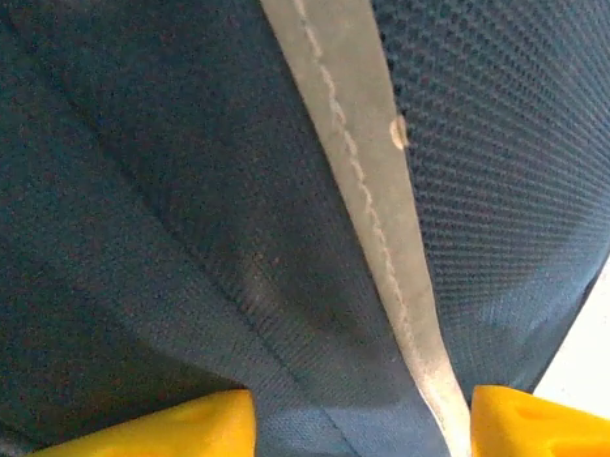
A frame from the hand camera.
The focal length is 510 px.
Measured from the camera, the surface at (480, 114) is 8.8 centimeters away.
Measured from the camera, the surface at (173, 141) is 6.3 centimeters away.
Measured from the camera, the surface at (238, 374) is 8.8 centimeters away.
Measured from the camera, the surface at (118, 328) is 7.2 centimeters away.
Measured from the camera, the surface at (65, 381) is 7.3 centimeters away.
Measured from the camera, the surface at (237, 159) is 6.7 centimeters away.
